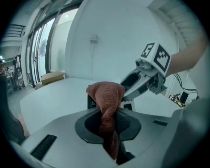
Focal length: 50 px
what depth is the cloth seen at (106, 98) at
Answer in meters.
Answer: 0.091 meters
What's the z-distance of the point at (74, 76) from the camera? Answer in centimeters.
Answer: 59.1 centimeters
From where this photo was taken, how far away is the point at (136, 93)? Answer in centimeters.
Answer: 12.4 centimeters
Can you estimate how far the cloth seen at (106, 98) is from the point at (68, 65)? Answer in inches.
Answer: 27.9 inches
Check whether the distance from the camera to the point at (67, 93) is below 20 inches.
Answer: yes
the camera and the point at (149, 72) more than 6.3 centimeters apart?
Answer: yes
